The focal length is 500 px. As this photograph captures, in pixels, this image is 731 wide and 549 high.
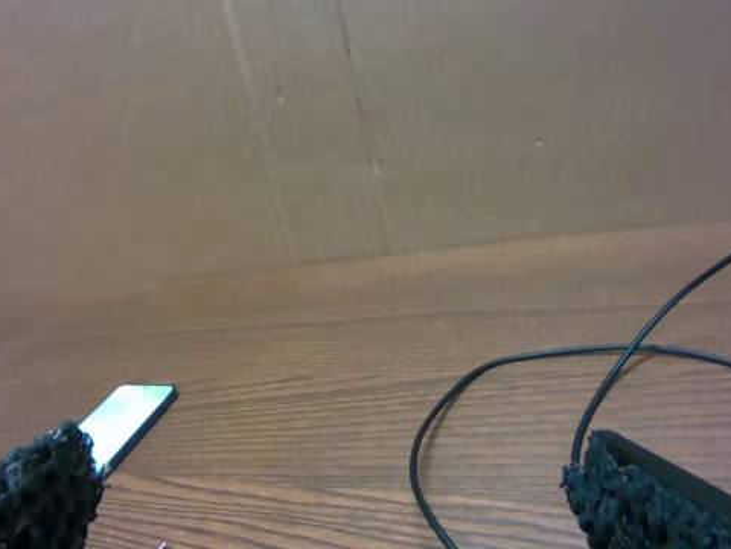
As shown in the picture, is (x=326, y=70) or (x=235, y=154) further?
(x=235, y=154)

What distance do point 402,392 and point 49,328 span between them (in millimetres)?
563

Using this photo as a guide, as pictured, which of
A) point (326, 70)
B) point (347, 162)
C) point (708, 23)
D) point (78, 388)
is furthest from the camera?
point (347, 162)

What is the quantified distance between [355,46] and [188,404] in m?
0.423

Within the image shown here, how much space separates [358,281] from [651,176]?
34.2 centimetres

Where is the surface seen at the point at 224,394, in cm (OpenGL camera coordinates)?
(-13.1, -11.1, -45.3)

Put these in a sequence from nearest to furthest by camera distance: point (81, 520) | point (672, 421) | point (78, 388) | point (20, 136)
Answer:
point (81, 520) → point (672, 421) → point (78, 388) → point (20, 136)

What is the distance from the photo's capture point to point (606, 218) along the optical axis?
572 mm

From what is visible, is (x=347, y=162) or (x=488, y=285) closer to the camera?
(x=488, y=285)

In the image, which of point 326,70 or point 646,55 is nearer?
point 646,55

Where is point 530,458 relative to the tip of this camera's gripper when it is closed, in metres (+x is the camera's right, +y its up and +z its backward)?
(0.108, -0.082, -0.222)

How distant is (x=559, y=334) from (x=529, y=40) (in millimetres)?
307

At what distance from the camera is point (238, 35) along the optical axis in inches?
23.05

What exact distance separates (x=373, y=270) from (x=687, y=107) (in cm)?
37.2

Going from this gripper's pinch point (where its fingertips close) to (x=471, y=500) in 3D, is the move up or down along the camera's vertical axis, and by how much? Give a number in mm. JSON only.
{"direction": "down", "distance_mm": 101}

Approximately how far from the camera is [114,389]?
0.501 m

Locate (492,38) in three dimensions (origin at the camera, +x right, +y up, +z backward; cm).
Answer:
(13.3, 24.8, -52.3)

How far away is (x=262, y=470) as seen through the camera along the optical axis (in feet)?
1.166

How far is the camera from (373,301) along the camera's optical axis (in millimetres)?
549

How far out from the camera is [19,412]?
503 mm

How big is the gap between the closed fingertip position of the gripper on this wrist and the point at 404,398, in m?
0.307

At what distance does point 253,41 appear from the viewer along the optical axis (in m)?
0.585

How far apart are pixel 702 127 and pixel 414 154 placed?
0.970 feet

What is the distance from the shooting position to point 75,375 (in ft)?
1.796

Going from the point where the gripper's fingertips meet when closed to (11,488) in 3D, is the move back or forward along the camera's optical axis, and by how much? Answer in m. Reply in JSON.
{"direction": "back", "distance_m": 0.028}

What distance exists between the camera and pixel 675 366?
0.361 meters

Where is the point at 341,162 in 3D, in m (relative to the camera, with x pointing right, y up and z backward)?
(-0.031, 0.141, -0.622)
